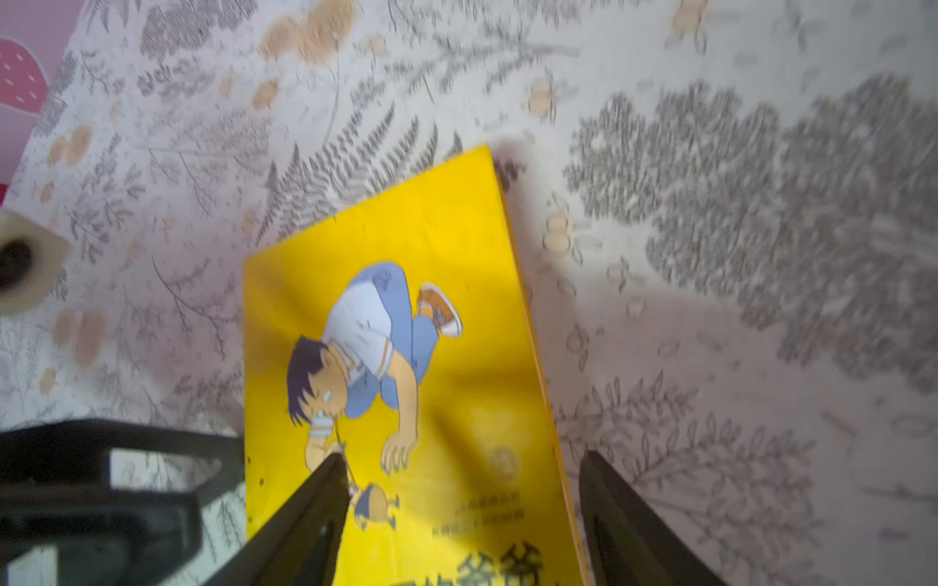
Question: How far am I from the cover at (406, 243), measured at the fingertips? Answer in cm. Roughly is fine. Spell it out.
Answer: eight centimetres

